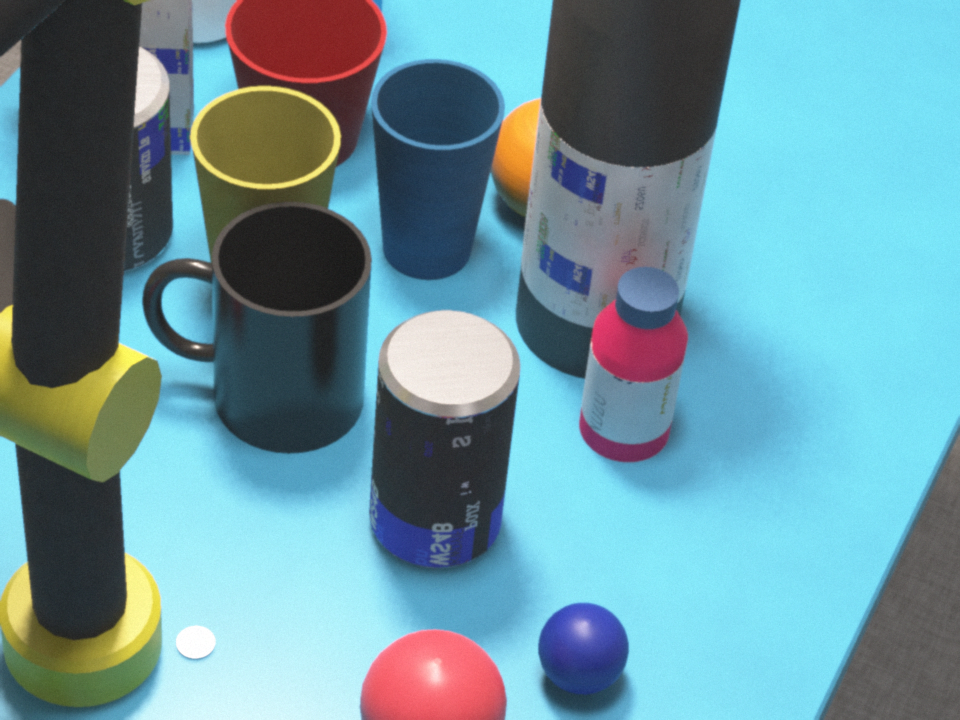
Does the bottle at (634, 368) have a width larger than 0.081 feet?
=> Yes.
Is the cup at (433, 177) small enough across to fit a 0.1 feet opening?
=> No.
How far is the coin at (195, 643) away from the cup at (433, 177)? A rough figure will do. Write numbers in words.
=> One foot.
